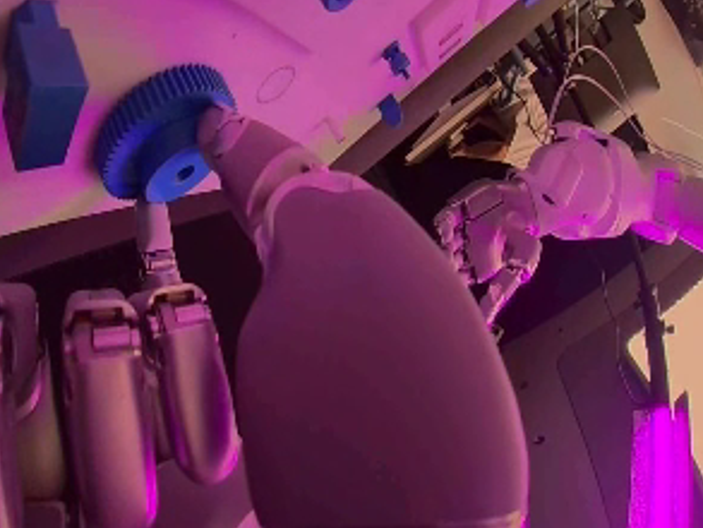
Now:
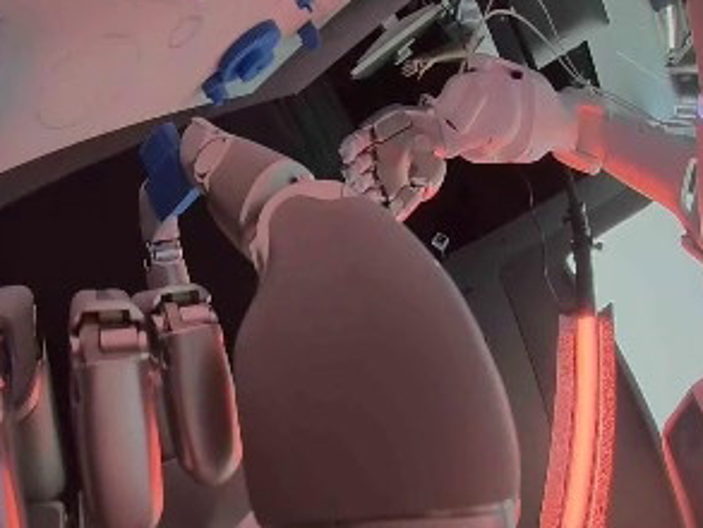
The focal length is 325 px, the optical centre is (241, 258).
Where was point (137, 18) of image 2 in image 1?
[235, 51]
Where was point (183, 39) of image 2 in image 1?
[275, 95]
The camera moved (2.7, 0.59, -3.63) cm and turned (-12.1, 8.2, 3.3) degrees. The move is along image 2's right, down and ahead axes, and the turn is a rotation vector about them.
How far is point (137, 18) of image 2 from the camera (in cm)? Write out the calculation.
In image 1: (235, 51)
Lens distortion: too large to triangulate
Estimated depth ~ 13.4 cm
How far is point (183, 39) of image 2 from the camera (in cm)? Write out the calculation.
In image 1: (275, 95)
Lens distortion: too large to triangulate
Estimated depth ~ 18.5 cm
